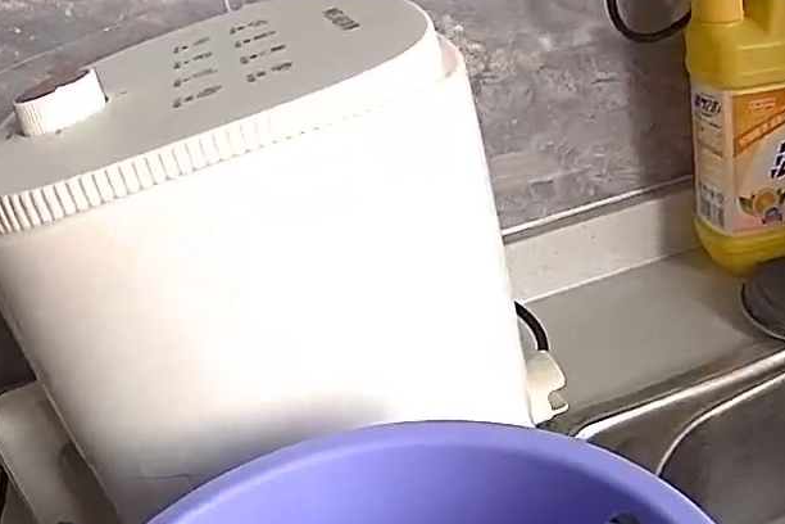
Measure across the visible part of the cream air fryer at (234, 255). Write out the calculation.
True span ≈ 18.2 cm
Endpoints: (6, 316), (489, 188)
Apparent span = √((489 - 6)² + (316 - 188)²) = 500 px
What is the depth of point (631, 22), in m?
0.467
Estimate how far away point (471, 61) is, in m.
0.471
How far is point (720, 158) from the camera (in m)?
0.458
